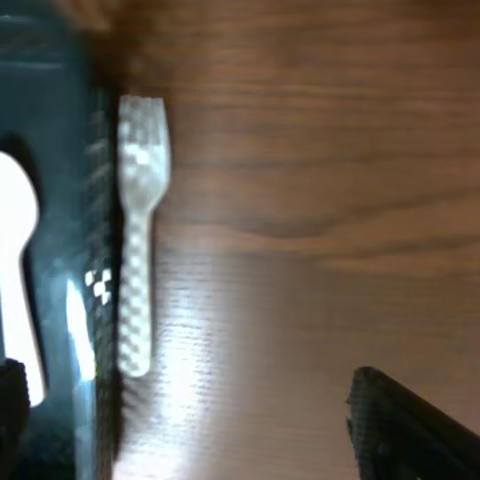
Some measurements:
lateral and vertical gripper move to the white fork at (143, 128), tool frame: 2.1cm to the left, 3.2cm up.
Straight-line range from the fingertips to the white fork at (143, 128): 14.7cm.
